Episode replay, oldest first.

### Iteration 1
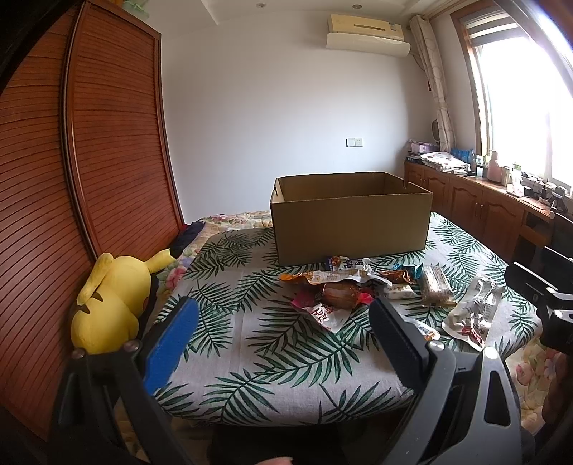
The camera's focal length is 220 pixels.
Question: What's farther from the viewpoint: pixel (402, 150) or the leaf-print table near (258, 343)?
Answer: Pixel (402, 150)

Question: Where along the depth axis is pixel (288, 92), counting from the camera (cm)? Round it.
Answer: 181 centimeters

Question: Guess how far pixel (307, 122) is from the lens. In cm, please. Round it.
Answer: 195 centimeters

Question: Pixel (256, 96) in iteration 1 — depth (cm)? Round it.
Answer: 182 centimeters


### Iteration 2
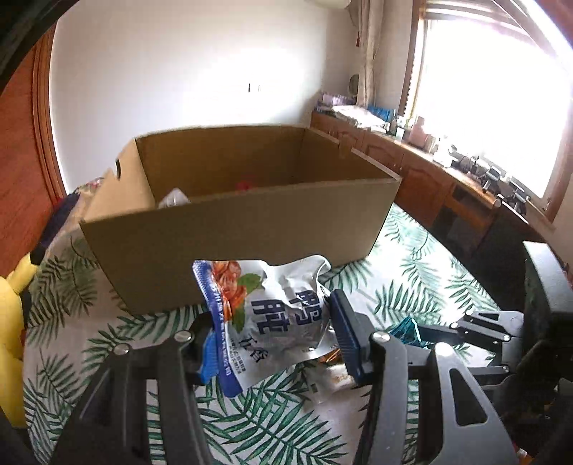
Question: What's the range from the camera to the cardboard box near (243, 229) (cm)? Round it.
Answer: 17 centimeters

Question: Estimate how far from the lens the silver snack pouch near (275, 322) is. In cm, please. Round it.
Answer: 10 centimeters

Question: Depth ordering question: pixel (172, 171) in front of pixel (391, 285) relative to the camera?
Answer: No

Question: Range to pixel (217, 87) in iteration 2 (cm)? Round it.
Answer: 150 centimeters

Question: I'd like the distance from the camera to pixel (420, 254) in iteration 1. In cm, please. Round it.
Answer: 39 centimeters

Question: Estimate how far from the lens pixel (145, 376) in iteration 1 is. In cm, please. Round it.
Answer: 5 centimeters

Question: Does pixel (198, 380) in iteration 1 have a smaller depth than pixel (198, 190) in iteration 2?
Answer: Yes

